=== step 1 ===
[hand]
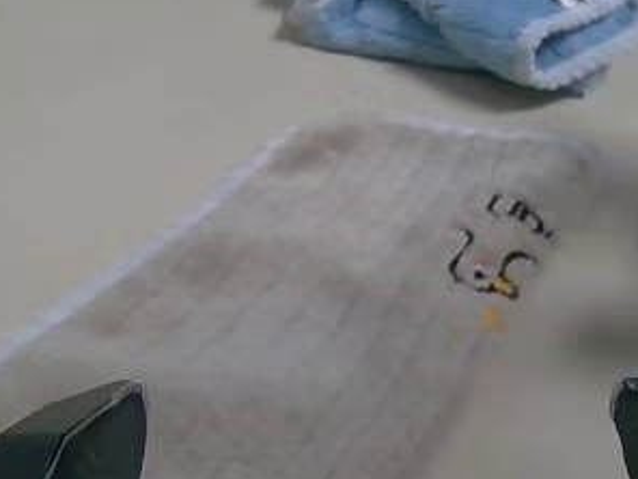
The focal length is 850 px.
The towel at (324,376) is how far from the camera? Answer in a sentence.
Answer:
In camera coordinates, the towel at (324,376) has a depth of 0.208 metres.
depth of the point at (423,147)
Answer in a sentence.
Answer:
Looking through the camera, the point at (423,147) is about 0.317 metres away.
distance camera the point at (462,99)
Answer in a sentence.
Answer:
From the viewpoint of this photo, the point at (462,99) is 0.356 metres away.
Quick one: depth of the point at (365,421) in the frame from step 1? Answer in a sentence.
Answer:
The camera sees the point at (365,421) in the frame from step 1 at a depth of 0.196 metres.
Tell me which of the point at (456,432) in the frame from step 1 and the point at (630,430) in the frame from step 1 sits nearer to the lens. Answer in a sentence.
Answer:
Looking at the point at (456,432) in the frame from step 1 and the point at (630,430) in the frame from step 1, what sits nearer the lens is the point at (630,430) in the frame from step 1.
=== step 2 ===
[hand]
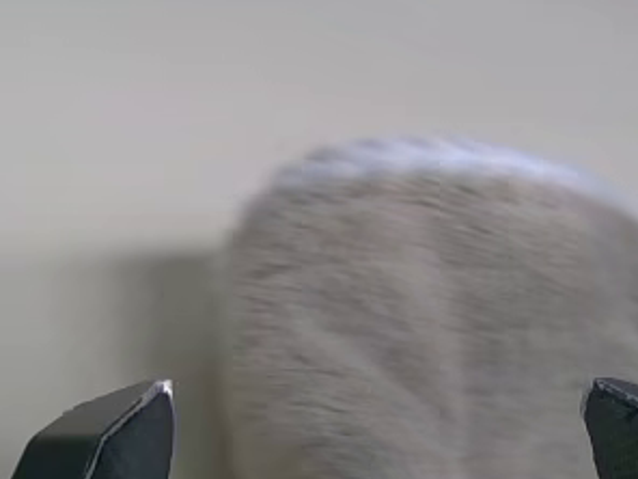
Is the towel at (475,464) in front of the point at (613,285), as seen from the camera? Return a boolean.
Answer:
true
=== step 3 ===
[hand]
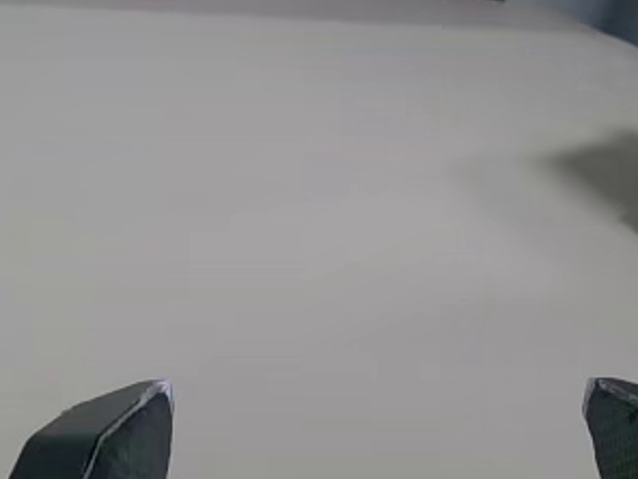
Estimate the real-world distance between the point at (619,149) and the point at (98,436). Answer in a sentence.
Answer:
The point at (619,149) and the point at (98,436) are 0.421 metres apart.
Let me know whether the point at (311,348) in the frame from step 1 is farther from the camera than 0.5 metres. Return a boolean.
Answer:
false
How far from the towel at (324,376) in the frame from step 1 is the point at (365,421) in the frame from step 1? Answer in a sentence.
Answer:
A straight line from the point at (365,421) in the frame from step 1 to the towel at (324,376) in the frame from step 1 would be 0.018 metres long.
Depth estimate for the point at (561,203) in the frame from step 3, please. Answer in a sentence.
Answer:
In camera coordinates, the point at (561,203) in the frame from step 3 has a depth of 0.367 metres.
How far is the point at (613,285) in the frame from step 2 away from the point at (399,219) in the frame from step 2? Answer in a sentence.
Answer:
Measured in 3D, the distance from the point at (613,285) in the frame from step 2 to the point at (399,219) in the frame from step 2 is 0.053 metres.
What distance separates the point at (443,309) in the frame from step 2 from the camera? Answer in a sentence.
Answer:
Seen from the camera, the point at (443,309) in the frame from step 2 lies at a depth of 0.156 metres.
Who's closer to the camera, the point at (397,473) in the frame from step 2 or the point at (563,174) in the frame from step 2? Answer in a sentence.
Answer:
Weighing the point at (397,473) in the frame from step 2 against the point at (563,174) in the frame from step 2 for camera distance, the nearer is the point at (397,473) in the frame from step 2.
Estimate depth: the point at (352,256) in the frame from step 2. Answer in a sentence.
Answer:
Relative to the camera, the point at (352,256) in the frame from step 2 sits at a depth of 0.153 metres.
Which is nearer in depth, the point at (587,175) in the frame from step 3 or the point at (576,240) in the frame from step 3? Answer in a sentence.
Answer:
Of the point at (587,175) in the frame from step 3 and the point at (576,240) in the frame from step 3, the lower depth value goes to the point at (576,240) in the frame from step 3.
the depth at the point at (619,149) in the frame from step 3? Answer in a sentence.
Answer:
The point at (619,149) in the frame from step 3 sits 0.453 metres from the camera.
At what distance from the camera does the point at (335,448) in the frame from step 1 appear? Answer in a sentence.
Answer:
From the lens, the point at (335,448) in the frame from step 1 is about 0.189 metres away.
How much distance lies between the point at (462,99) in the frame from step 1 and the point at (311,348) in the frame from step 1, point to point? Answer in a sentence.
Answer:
The straight-line distance between the point at (462,99) in the frame from step 1 and the point at (311,348) in the frame from step 1 is 0.172 metres.
